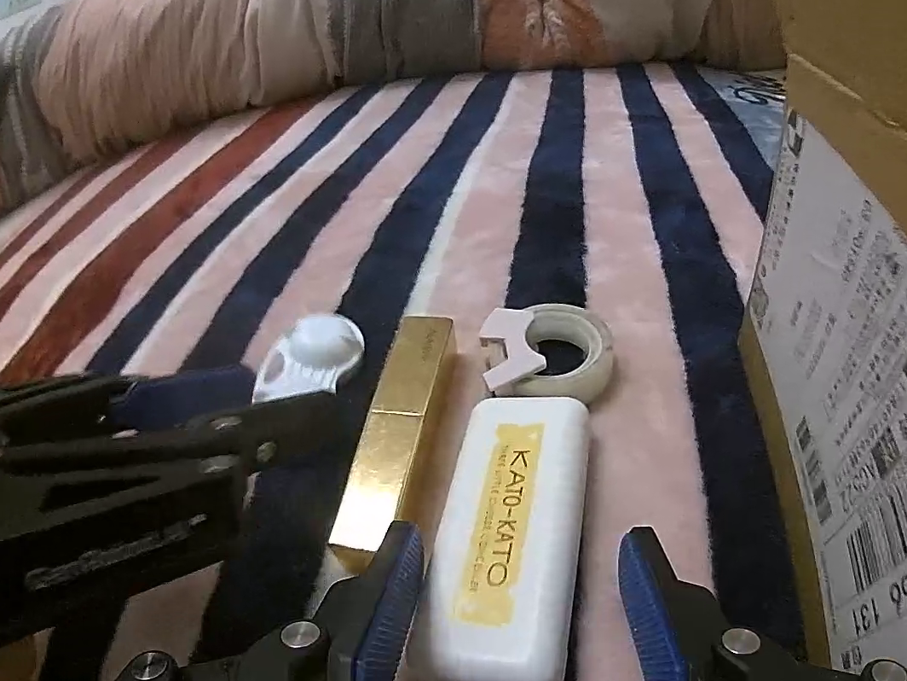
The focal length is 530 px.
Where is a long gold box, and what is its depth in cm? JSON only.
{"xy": [401, 438], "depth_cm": 14.8}
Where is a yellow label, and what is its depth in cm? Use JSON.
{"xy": [511, 540], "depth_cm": 11.9}
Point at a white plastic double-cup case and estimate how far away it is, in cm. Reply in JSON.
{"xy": [311, 357], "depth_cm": 17.1}
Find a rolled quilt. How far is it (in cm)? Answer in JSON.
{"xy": [388, 2], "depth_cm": 39.6}
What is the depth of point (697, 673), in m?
0.070
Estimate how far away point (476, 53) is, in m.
0.461
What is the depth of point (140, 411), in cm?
14.0
